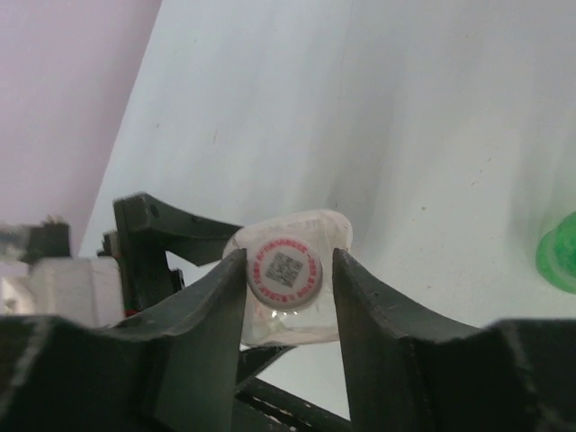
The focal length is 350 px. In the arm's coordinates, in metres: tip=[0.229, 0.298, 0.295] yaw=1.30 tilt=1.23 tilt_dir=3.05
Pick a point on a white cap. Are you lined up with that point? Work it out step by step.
White cap: at (284, 270)
Where the gripper would land if lowered straight down: (289, 257)
Offset right in the picture: about 0.003 m
Offset up in the picture: about -0.007 m
Picture right, in the arm's axes = (cos(yaw), sin(yaw)) = (cos(1.30), sin(1.30)) = (0.267, 0.964)
Picture up, in the arm's axes = (-sin(yaw), cos(yaw)) = (-0.964, 0.267)
Move = offset right * picture right + offset up * picture up = 0.003 * (0.267, 0.964) + (-0.007) * (-0.964, 0.267) = (0.008, 0.001) m
Target = tip + move = (0.229, 0.298) + (0.008, 0.001) = (0.237, 0.299) m
Distance to move = sqrt(0.008^2 + 0.001^2) = 0.008 m
Lined up (within 0.02 m)? 0.008 < 0.02, so yes
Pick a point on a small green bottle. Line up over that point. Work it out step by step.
Small green bottle: at (560, 255)
Where the gripper would land if lowered straight down: (289, 257)
Offset right in the picture: about 0.126 m
Offset up in the picture: about 0.020 m
Picture right, in the arm's axes = (cos(yaw), sin(yaw)) = (cos(1.30), sin(1.30)) = (0.267, 0.964)
Picture up, in the arm's axes = (-sin(yaw), cos(yaw)) = (-0.964, 0.267)
Move = offset right * picture right + offset up * picture up = 0.126 * (0.267, 0.964) + 0.020 * (-0.964, 0.267) = (0.014, 0.127) m
Target = tip + move = (0.229, 0.298) + (0.014, 0.127) = (0.243, 0.425) m
Distance to move = sqrt(0.014^2 + 0.127^2) = 0.128 m
Already lined up (within 0.02 m)? 0.128 >= 0.02, so no
